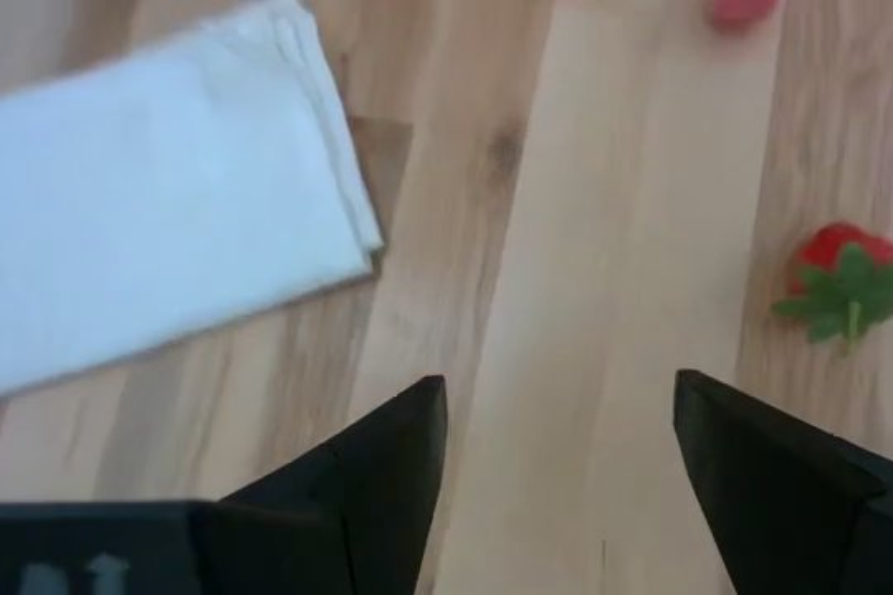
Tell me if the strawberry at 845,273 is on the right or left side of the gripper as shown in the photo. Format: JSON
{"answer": "right"}
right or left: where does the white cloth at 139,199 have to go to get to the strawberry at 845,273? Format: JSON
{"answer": "right"}
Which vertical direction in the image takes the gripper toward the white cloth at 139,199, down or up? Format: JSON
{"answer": "up"}
